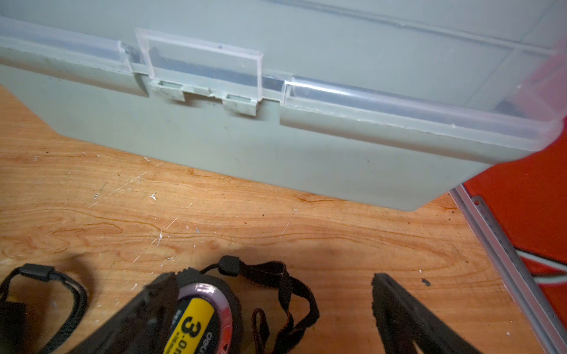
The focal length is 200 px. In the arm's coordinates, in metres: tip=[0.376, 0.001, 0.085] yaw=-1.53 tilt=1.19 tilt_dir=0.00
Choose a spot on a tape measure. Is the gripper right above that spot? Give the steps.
Tape measure: pixel (207, 319)
Spot straight below the gripper: (269, 312)
Offset right in the image: about -0.037 m
Offset up in the image: about -0.008 m
Image right, in the arm's axes = (cos(yaw), sin(yaw)) = (cos(-1.53), sin(-1.53)) = (0.041, -0.999)
Image up, in the arm's axes = (-sin(yaw), cos(yaw)) = (0.999, 0.041)
Move = offset right * image right + offset up * image up = -0.037 * (0.041, -0.999) + (-0.008) * (0.999, 0.041) = (-0.010, 0.037) m
Goal = tip + move = (0.376, 0.001) + (-0.010, 0.037) = (0.366, 0.038) m
Distance to move = sqrt((-0.010)^2 + 0.037^2) = 0.038 m
Lined up (within 0.02 m)? 0.038 >= 0.02, so no
